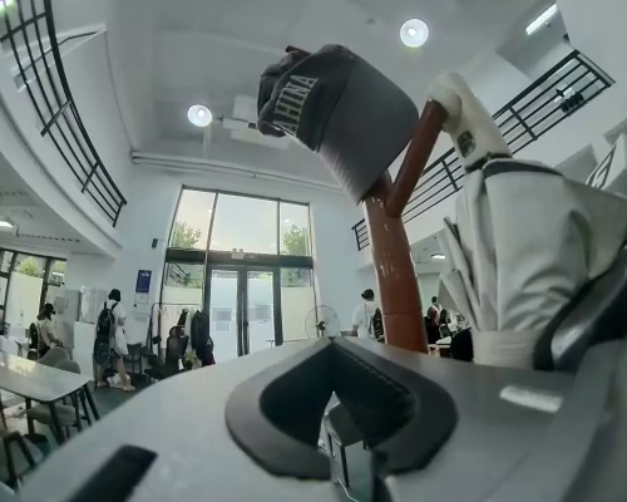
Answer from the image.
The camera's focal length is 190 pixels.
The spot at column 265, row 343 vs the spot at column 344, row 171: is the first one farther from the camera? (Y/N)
Y.
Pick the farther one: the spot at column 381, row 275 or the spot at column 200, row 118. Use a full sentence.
Of the spot at column 381, row 275 and the spot at column 200, row 118, the more distant from the viewpoint is the spot at column 200, row 118.
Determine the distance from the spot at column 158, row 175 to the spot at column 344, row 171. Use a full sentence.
The segment joining the spot at column 158, row 175 and the spot at column 344, row 171 has a length of 17.5 ft.
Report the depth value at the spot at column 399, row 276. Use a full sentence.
The spot at column 399, row 276 sits 0.4 ft from the camera.
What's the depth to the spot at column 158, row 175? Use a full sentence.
The z-distance from the camera to the spot at column 158, row 175 is 11.9 ft.
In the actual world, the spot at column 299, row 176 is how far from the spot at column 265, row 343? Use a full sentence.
The spot at column 265, row 343 lies at a distance from the spot at column 299, row 176 of about 12.6 ft.
